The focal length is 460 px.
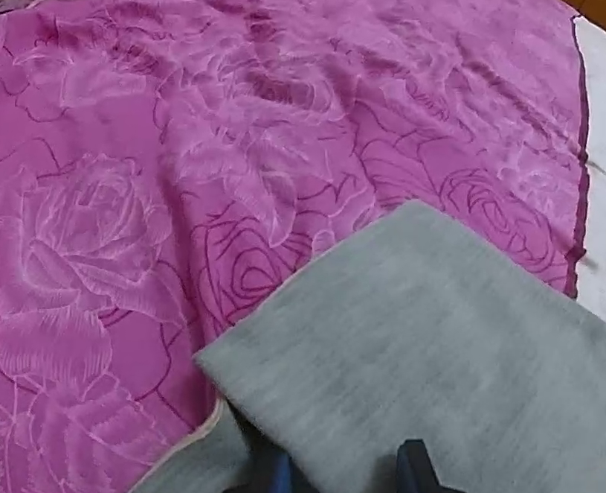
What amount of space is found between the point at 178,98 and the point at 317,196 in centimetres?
10.1

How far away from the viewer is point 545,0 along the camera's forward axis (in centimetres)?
91.1

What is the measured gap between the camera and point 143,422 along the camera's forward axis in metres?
0.118

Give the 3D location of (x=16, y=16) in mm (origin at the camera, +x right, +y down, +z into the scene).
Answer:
(-179, -154, 219)

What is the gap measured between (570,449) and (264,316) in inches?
4.69

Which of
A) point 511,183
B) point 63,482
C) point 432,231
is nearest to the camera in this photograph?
point 63,482

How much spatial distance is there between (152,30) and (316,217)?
0.620 feet

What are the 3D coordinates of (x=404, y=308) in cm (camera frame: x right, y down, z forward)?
(3.4, 2.0, 14.9)

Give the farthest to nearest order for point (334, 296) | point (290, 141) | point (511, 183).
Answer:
point (511, 183)
point (290, 141)
point (334, 296)

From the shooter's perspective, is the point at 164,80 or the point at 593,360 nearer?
the point at 593,360

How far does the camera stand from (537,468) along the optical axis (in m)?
0.124

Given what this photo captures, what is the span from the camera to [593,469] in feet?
0.421

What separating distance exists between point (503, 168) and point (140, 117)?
21.5 cm

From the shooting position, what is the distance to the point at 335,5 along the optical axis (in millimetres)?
390

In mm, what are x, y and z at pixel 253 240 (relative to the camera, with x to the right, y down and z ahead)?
(-18, -2, 160)

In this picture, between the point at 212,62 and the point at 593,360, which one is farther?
the point at 212,62

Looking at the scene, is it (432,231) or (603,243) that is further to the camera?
(603,243)

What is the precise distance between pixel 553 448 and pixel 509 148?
22.5 centimetres

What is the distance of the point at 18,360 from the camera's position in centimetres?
11.6

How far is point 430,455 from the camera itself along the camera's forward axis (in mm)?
118

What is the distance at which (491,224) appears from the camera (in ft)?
0.707

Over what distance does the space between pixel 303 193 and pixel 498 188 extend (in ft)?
0.410

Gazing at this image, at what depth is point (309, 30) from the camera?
30.9 centimetres
